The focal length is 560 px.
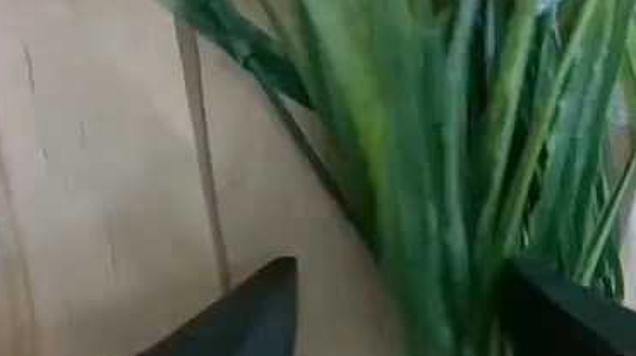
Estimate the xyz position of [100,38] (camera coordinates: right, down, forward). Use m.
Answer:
(-0.040, -0.026, 0.106)

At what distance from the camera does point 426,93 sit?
98mm

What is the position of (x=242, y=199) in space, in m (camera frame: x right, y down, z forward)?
(-0.014, 0.004, 0.108)

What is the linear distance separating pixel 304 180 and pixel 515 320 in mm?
48

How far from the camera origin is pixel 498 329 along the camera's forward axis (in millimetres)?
101

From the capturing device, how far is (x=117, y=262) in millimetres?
101

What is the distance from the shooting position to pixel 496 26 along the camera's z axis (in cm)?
10.0

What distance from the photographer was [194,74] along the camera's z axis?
0.109m

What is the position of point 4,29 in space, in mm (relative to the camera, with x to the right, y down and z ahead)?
(-55, -26, 102)

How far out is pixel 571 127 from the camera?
0.103m

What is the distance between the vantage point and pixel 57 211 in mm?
100

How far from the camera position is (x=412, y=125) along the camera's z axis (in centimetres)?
9.8

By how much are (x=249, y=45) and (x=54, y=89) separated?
3.5 cm

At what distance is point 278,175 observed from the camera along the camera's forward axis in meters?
0.110

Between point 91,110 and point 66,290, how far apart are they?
0.105 feet

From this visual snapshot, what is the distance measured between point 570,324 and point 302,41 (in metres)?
0.068

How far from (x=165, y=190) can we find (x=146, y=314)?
0.88 inches
